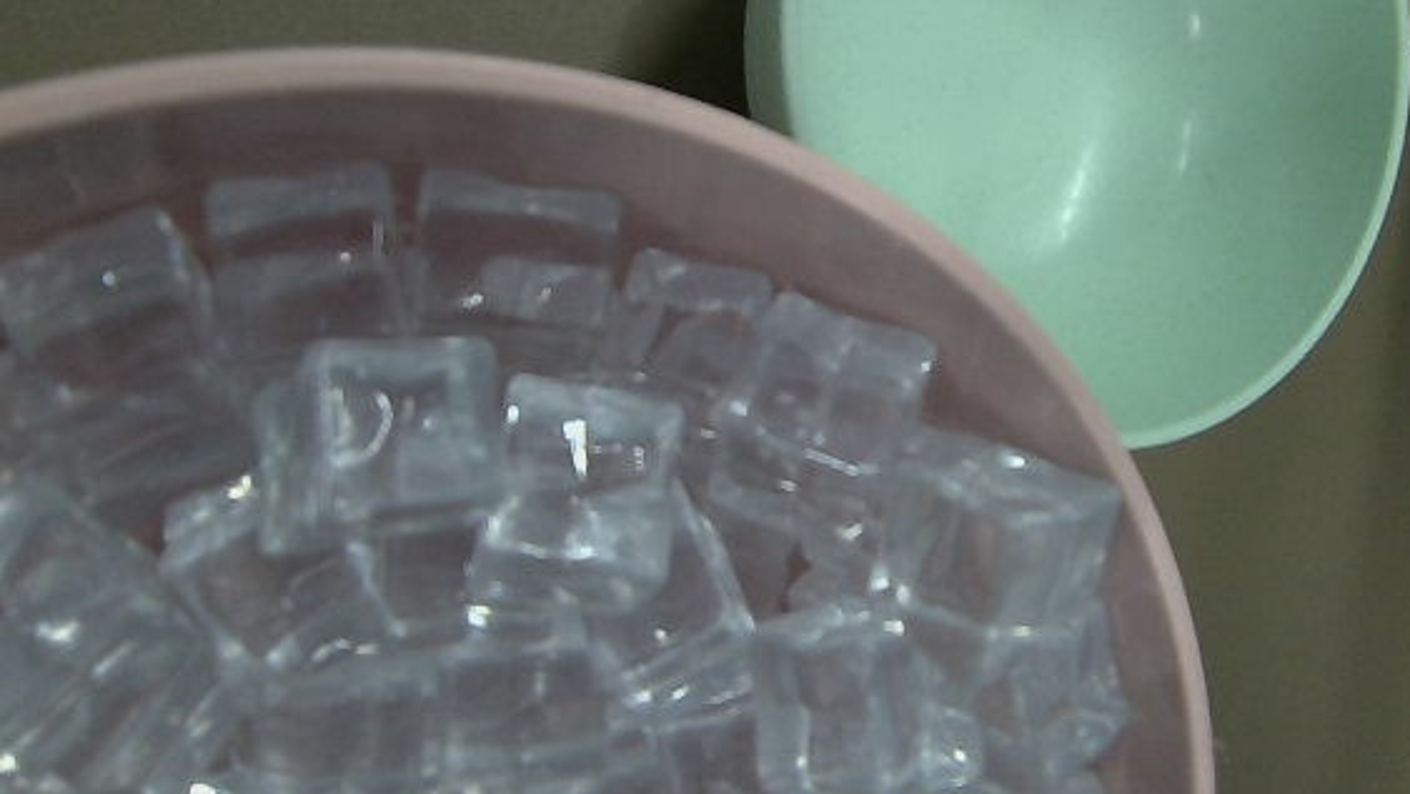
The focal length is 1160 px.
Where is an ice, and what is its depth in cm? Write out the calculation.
Position in the image: (381, 427)
Opposite edges: (262, 449), (499, 436)
Apparent size = sqrt((499 - 262)**2 + (449 - 436)**2) = 237 px
Physical size ~ 2.7 cm
Distance from the camera = focal length * physical size / apparent size = 1160 * 2.7 / 237 = 13.2 cm
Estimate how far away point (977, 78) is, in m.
0.24
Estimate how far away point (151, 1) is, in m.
0.18
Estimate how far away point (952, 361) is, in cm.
14.8
